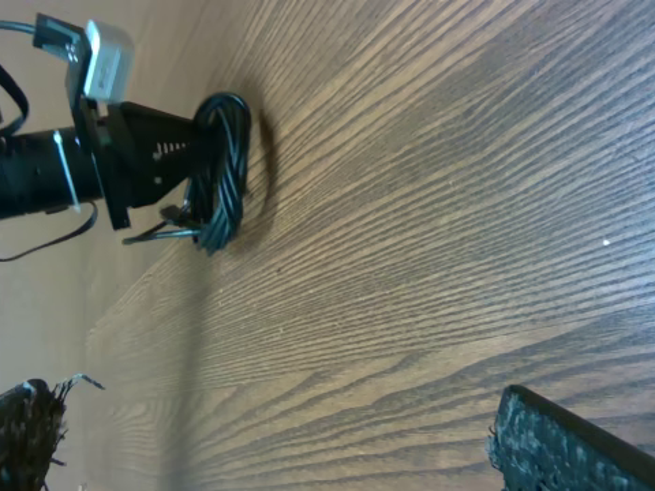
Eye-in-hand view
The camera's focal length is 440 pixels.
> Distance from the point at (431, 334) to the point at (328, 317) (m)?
Approximately 0.073 metres
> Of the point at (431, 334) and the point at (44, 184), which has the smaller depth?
The point at (431, 334)
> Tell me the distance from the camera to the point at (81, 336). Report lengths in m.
Approximately 0.900 metres
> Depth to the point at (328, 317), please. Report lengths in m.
Approximately 0.255 metres
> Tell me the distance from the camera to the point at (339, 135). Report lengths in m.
Approximately 0.255 metres
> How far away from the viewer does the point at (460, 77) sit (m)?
Approximately 0.194 metres
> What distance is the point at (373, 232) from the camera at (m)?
Approximately 0.230 metres
